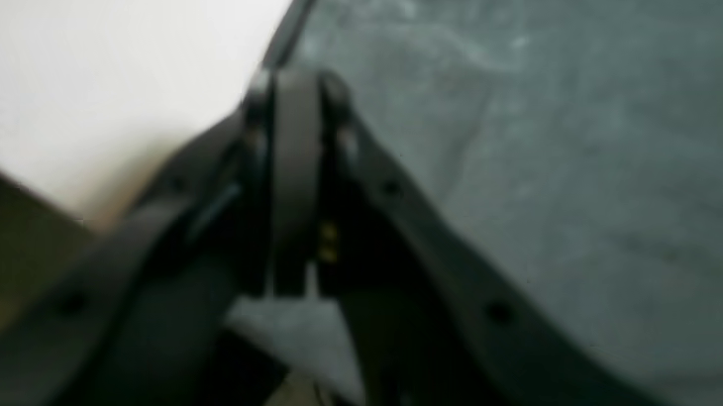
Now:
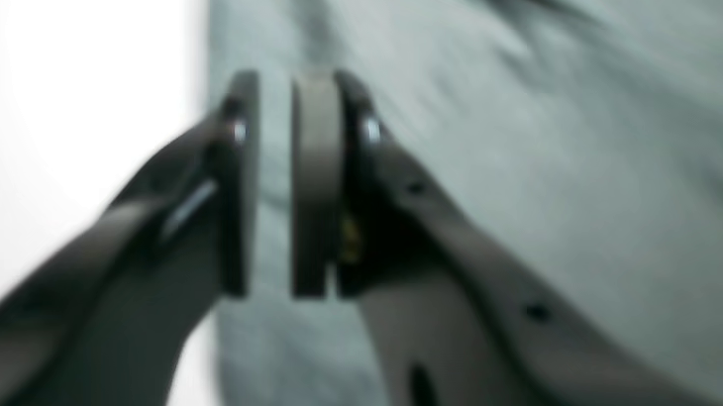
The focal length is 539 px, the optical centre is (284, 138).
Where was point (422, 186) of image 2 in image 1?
on the gripper
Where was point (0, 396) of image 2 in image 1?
on the gripper
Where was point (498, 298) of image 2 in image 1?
on the gripper
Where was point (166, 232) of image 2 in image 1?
on the gripper
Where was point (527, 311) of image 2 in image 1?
on the gripper
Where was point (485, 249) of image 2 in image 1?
on the gripper
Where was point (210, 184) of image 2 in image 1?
on the gripper
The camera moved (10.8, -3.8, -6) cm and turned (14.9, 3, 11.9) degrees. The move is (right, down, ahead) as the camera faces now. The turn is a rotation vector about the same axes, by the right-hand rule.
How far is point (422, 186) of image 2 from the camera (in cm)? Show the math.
Same point in image 1: it moves with the camera, so can't triangulate
Depth: about 8.6 cm
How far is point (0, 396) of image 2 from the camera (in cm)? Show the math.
Same point in image 1: it moves with the camera, so can't triangulate
Depth: about 4.8 cm
